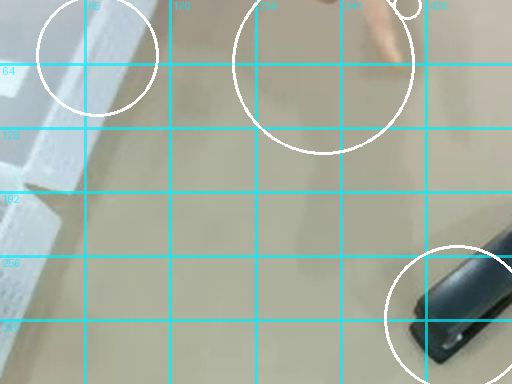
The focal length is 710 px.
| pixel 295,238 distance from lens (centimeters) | 49 |
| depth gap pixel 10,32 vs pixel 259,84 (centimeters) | 11 |
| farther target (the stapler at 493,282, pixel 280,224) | pixel 280,224 |
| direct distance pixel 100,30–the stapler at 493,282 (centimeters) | 34 |
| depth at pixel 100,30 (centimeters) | 53 |
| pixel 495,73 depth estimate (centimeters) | 49 |
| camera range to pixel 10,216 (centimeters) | 49 |
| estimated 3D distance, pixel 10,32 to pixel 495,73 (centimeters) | 45 |
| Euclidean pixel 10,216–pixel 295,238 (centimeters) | 20 |
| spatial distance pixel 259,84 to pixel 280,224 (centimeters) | 12 |
